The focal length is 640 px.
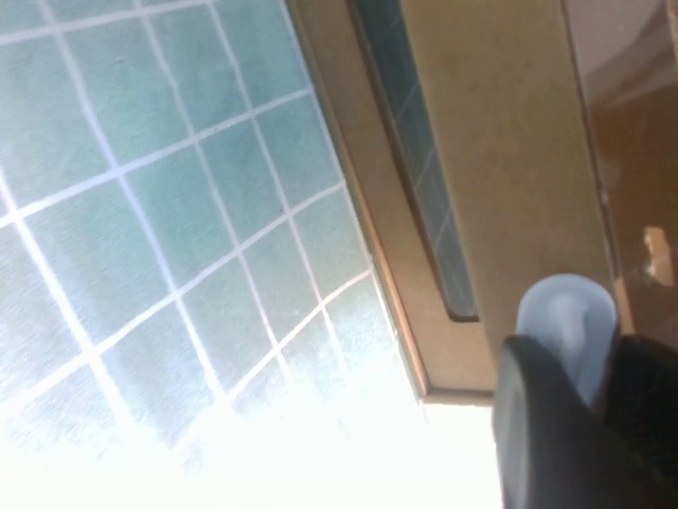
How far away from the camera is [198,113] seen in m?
0.266

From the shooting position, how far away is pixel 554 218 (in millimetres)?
104

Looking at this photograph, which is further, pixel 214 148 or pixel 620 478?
pixel 214 148

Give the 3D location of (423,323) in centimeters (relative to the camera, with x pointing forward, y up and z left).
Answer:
(36.6, -3.6, -5.3)

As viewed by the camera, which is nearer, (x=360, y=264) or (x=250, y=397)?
(x=250, y=397)

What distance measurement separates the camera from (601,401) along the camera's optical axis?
11.4cm

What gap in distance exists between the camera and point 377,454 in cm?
35.3

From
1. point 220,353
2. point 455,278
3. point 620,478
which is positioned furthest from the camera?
point 455,278

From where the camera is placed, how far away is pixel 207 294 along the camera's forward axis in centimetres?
25.9

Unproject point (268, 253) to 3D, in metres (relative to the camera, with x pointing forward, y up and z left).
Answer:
(0.293, 0.003, 0.028)

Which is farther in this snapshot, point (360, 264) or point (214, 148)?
point (360, 264)

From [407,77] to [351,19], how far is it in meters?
0.038

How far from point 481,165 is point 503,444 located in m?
0.049

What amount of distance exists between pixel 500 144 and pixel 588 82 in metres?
0.016

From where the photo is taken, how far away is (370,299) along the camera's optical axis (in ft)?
1.168

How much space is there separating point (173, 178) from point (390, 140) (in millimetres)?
119

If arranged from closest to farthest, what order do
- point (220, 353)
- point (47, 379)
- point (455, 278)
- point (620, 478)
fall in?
point (620, 478)
point (47, 379)
point (220, 353)
point (455, 278)

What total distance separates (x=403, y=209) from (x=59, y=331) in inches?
7.34

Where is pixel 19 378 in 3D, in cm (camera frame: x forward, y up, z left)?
(19.4, -3.5, 9.3)

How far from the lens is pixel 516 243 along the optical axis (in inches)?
4.32

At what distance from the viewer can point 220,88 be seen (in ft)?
0.916

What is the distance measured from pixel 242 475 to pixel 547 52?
220mm

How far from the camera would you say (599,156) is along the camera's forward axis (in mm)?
97
